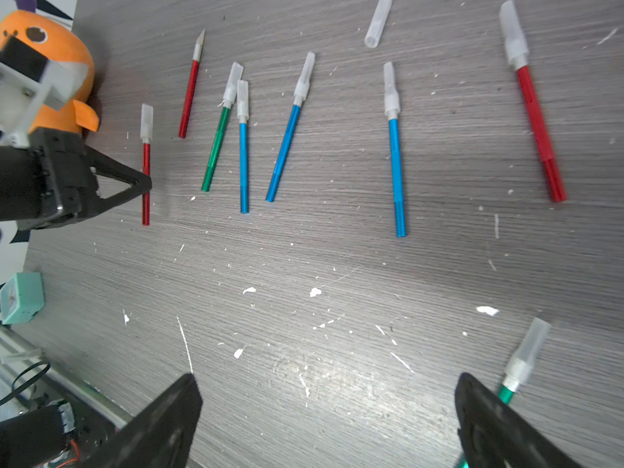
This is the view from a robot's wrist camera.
In this camera frame, is the uncapped red knife above or below where the gripper is pointing, i.e. should it move up or down?
Move up in the image.
How far forward until the jaws are level with the loose cap? (in cm)
23.5cm in the pointing direction.
In the wrist view, how should the gripper be shifted to sit in line with the loose cap? (in cm)
Adjust 3.9cm right and 14.5cm up.
How far left/right must the TCP travel to sit in line with the uncapped red knife? (in cm)
18.8cm left, roughly.
